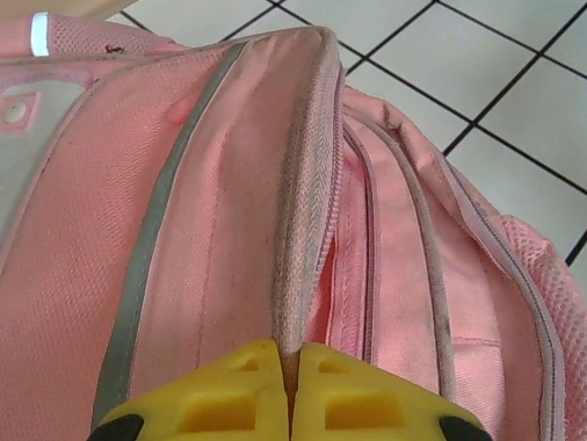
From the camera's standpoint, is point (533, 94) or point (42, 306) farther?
point (533, 94)

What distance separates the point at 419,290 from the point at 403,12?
0.962ft

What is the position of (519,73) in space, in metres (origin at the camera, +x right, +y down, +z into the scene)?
(0.177, -0.115, 0.360)

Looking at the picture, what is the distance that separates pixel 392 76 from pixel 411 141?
0.468 feet

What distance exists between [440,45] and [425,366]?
0.286 m

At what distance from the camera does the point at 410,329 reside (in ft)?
0.609

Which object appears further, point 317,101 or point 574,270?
point 574,270

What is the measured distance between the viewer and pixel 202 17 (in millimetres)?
390

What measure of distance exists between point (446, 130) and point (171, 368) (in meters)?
0.272

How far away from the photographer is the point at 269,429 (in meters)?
0.062

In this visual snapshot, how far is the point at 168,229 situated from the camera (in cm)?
14.6

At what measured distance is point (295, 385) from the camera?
7.6 centimetres

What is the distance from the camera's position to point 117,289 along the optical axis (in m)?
0.160

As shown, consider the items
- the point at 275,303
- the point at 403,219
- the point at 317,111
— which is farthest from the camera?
the point at 403,219

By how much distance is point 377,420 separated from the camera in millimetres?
74

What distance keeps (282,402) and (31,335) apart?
130 millimetres

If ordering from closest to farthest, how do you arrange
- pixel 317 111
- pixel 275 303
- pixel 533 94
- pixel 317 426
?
pixel 317 426, pixel 275 303, pixel 317 111, pixel 533 94

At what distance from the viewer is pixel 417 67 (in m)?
0.362

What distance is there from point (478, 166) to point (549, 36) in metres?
0.157

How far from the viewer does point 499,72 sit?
360 millimetres

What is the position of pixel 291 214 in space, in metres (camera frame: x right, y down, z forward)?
(0.000, -0.002, 0.106)

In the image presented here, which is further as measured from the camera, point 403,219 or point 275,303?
point 403,219

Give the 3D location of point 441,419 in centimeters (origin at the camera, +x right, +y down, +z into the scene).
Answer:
(2.1, 2.8, 6.6)
